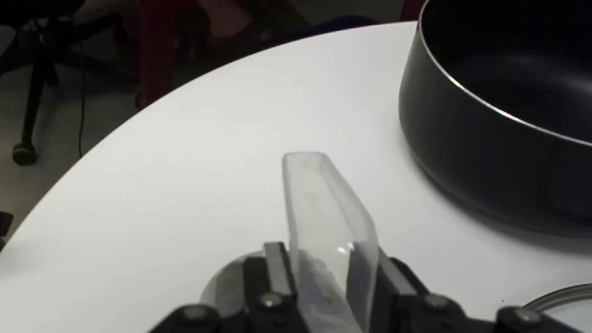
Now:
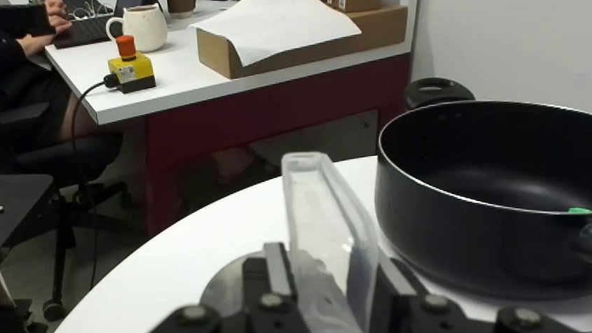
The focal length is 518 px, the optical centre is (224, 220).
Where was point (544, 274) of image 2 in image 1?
[585, 214]
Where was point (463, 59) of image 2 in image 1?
out of view
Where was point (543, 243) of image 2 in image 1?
out of view
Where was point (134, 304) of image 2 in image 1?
[109, 200]
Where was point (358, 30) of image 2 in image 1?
out of view
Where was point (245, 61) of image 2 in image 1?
out of view
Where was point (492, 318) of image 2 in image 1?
[510, 254]
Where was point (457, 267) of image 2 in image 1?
[484, 191]
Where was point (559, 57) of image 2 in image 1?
out of view
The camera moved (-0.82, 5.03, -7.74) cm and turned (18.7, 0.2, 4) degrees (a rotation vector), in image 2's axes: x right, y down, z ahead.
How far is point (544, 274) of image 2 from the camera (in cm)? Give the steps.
Same point in image 1: (585, 214)
Lens distortion: small
Without the rotation = (585, 214) rotated by (-18.7, -0.2, -4) degrees = (602, 361)
Disparity in y = 361 - 274 = 87 px
Pixels from centre = 361 - 220 = 141 px
Depth = (focal length · move down - pixels from centre · move ahead) / disparity = (518 · 5.03 - 141 · (-7.74)) / 87 = (2605.54 - (-1091.34)) / 87 = 3696.88 / 87 = 42.5 cm
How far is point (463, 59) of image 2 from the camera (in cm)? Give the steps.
Same point in image 1: out of view, so can't triangulate
Depth ≈ 113.4 cm
